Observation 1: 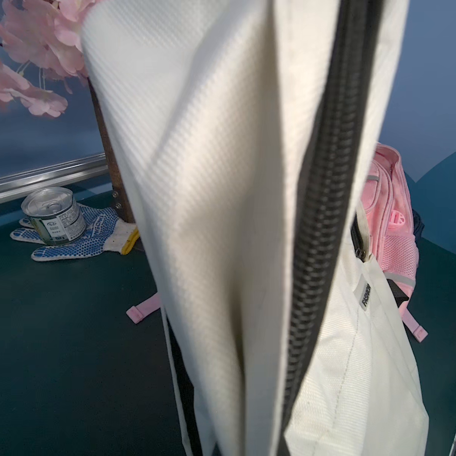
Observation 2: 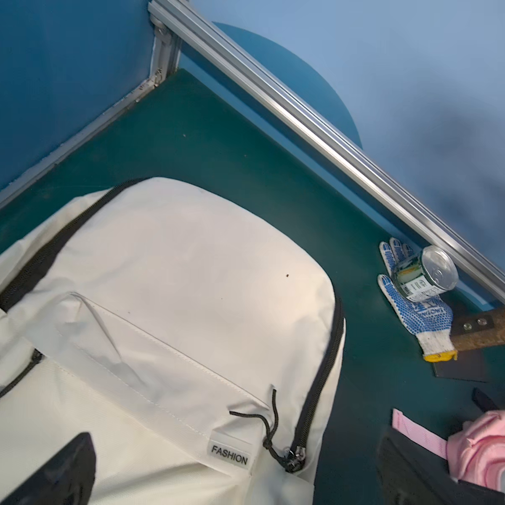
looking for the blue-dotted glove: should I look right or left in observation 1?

left

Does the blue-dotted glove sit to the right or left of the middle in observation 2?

right

